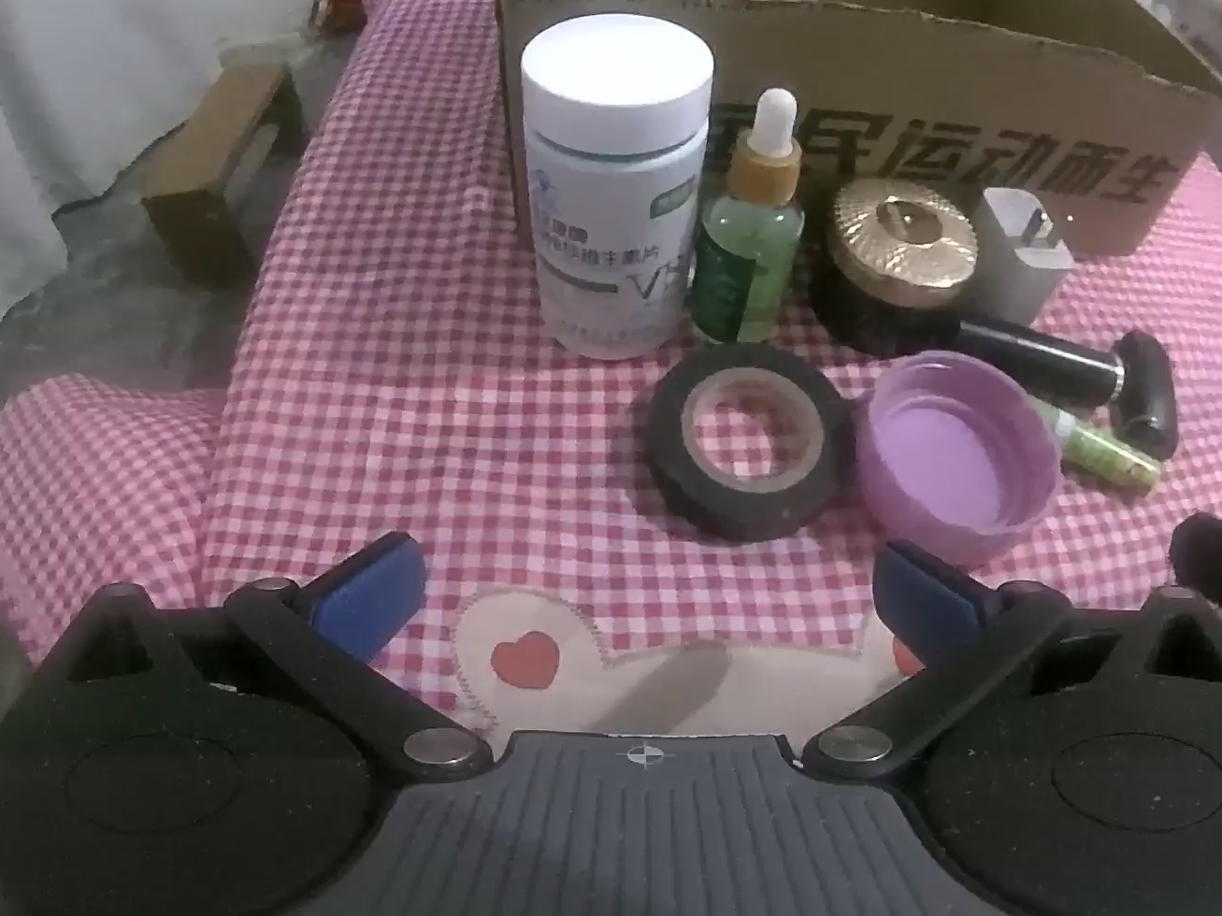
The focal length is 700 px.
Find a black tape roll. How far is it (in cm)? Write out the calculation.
Position in the image: (731, 507)
Opposite edges: (658, 386), (832, 496)
Size in pixels = sqrt((832 - 658)**2 + (496 - 386)**2) = 206 px
Physical size ~ 6.4 cm
Depth = focal length * physical size / size in pixels = 700 * 6.4 / 206 = 21.7 cm
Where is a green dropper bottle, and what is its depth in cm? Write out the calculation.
Position in the image: (752, 224)
Opposite edges: (706, 205), (801, 227)
Size in pixels = sqrt((801 - 706)**2 + (227 - 205)**2) = 98 px
Physical size ~ 3.0 cm
Depth = focal length * physical size / size in pixels = 700 * 3.0 / 98 = 21.4 cm
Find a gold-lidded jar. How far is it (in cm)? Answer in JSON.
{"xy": [898, 236], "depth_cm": 22.3}
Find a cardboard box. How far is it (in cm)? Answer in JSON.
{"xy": [944, 43], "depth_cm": 19.5}
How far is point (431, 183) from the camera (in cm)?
28.3
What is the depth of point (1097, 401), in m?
0.23
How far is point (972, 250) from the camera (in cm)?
22.5
